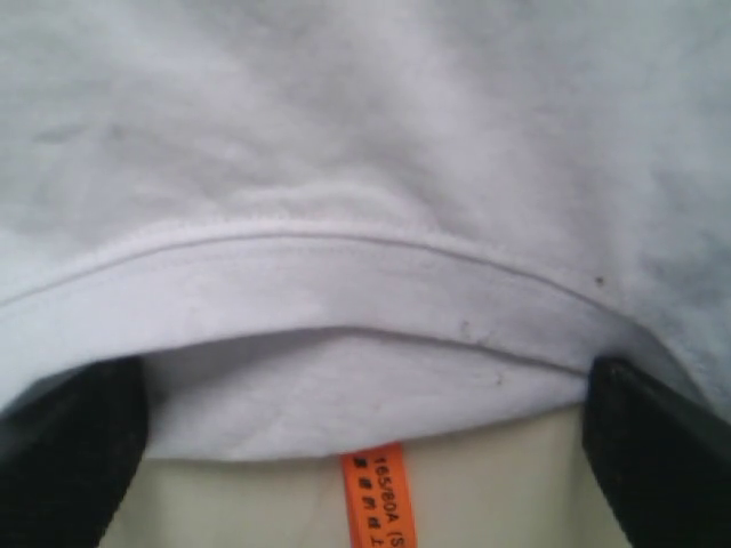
If you measured from the camera, would the spot at column 205, row 480 or the spot at column 259, row 282 be closer?
Answer:
The spot at column 259, row 282 is nearer.
What depth would a depth sensor at the camera report for the spot at column 625, row 219, in inches?
Answer:
The depth is 4.2 inches.
How distant is the spot at column 144, row 452 from the spot at column 292, row 95, in inches?
Answer:
Around 3.1 inches, point to point.
Depth to the spot at column 575, row 170, please. Use inches.
Answer:
4.2 inches.
Which has the larger depth value, the spot at column 32, row 63 or the spot at column 144, row 452?
Answer:
Probably the spot at column 144, row 452.
